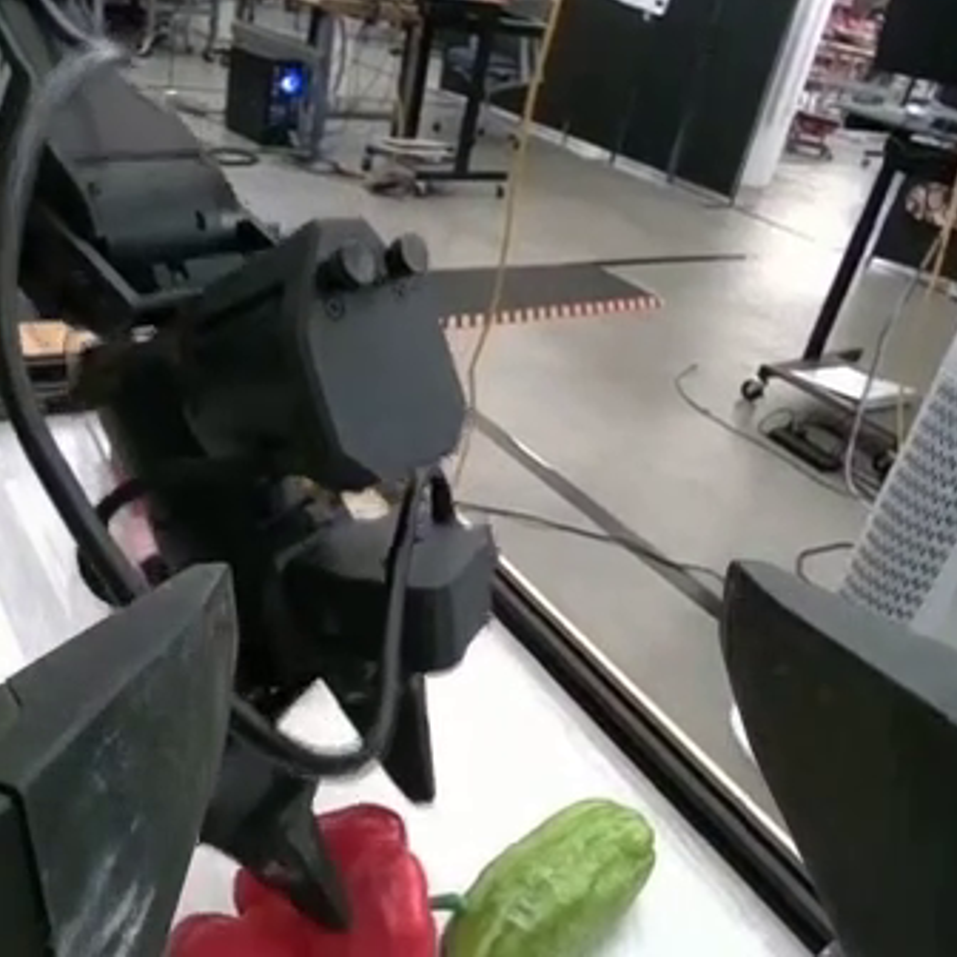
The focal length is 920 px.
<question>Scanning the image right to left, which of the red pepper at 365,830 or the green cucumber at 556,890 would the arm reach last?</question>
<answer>the red pepper</answer>
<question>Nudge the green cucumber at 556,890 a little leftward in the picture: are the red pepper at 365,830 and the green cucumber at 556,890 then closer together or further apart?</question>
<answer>closer together</answer>
